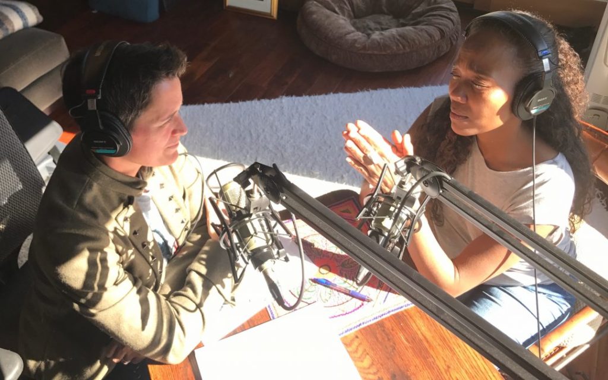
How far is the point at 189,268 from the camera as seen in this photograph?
1310 mm

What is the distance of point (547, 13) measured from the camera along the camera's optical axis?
3.94m

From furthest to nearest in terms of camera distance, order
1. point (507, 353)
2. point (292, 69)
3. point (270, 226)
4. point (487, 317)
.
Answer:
point (292, 69) > point (487, 317) > point (270, 226) > point (507, 353)

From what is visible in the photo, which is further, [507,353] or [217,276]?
[217,276]

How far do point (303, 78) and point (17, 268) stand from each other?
2242 millimetres

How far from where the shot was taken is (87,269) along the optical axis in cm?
114

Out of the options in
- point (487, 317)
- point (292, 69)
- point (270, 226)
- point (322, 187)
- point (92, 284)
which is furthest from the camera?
point (292, 69)

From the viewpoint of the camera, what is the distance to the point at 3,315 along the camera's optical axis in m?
1.45

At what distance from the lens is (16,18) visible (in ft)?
9.02

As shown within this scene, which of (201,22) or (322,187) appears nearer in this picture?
(322,187)

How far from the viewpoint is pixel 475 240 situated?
141 centimetres

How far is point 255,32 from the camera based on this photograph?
12.5ft

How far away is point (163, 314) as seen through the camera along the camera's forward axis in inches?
47.6

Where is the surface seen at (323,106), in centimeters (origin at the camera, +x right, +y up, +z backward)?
(12, 50, -320)

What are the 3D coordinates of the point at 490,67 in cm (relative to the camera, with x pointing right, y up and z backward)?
(47, 31, -133)

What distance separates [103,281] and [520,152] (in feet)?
3.73

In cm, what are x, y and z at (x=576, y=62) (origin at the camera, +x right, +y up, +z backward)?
(76, 36, -147)

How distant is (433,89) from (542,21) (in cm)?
200

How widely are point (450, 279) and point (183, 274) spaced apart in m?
0.69

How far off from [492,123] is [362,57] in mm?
2055

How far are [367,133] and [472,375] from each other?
0.58 meters

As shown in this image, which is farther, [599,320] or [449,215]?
[449,215]

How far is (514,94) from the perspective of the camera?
135cm
